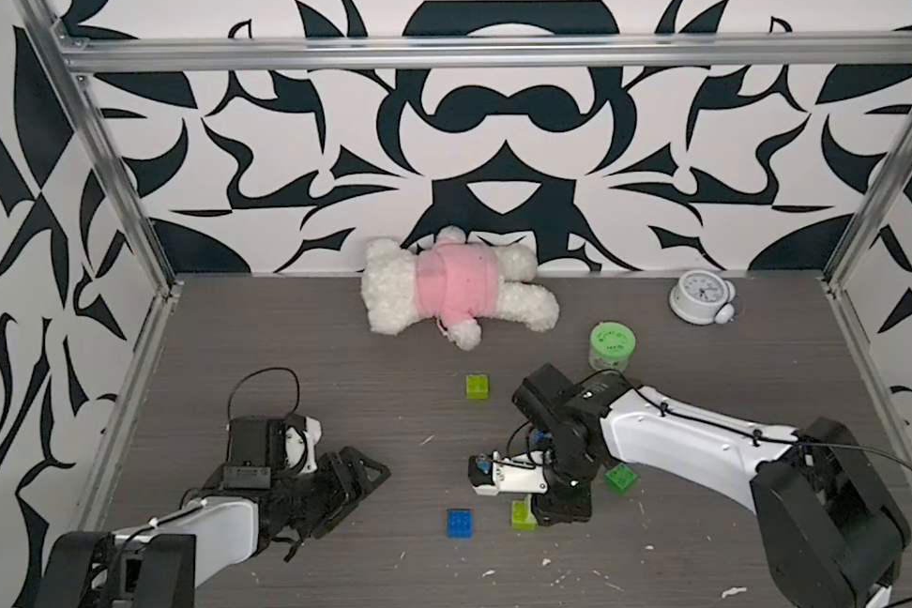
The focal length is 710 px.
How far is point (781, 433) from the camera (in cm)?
56.3
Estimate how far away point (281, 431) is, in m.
0.783
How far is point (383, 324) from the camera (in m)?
1.106
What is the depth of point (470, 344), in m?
1.123
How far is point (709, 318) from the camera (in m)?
1.159
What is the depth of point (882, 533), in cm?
53.3
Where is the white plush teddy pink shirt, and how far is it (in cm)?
(458, 284), 109.6 cm
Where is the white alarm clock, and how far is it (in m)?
(697, 296), 1.159 m
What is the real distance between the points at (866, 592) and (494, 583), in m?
0.469
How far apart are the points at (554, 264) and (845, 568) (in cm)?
82.2
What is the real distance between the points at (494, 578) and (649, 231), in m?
0.648
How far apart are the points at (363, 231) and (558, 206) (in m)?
0.329
